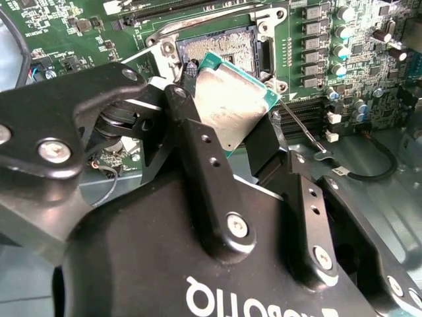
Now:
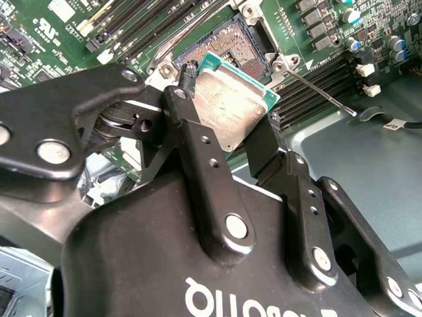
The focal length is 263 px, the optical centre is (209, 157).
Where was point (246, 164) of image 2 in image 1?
hidden
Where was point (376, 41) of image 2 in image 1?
[348, 98]
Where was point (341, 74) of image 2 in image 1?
[312, 115]
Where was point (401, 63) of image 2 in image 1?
[357, 123]
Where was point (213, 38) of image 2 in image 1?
[223, 38]
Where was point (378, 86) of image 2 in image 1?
[337, 135]
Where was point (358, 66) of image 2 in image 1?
[329, 113]
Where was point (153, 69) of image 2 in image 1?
[153, 41]
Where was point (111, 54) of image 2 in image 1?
[120, 7]
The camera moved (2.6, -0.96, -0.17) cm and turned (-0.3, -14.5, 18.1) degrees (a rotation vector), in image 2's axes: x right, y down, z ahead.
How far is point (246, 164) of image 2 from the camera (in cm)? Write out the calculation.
In image 1: hidden, so can't triangulate
Depth by eye ~ 25.5 cm
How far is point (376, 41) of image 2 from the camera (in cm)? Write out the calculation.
In image 1: (348, 98)
Lens distortion: small
Without the rotation = (348, 98) rotated by (0.3, 14.5, -18.1) degrees = (415, 26)
Parallax in x = 415 - 376 = 39 px
Pixels from centre = 415 - 209 = 206 px
Depth = (focal length * move right - pixels from centre * move ahead) / parallax = (263 * 2.6 - 206 * (-0.17)) / 39 = (683.8 - (-35.02)) / 39 = 718.82 / 39 = 18.4 cm
